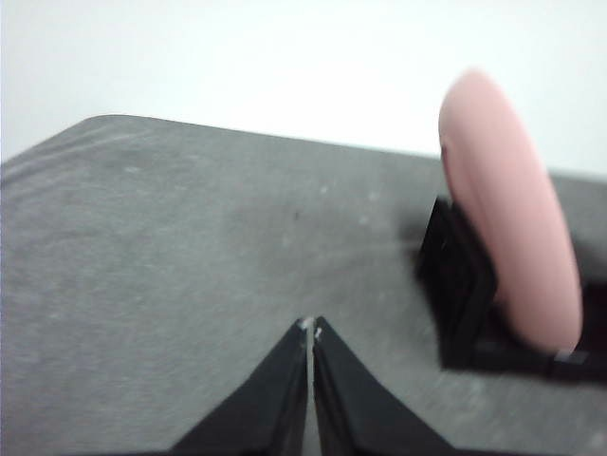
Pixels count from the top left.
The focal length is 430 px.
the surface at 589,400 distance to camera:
0.298 m.
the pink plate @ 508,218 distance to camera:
0.233 m.
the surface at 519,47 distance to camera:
0.659 m.
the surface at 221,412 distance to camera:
0.078 m.
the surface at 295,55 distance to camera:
0.676 m.
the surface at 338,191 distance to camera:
0.555 m.
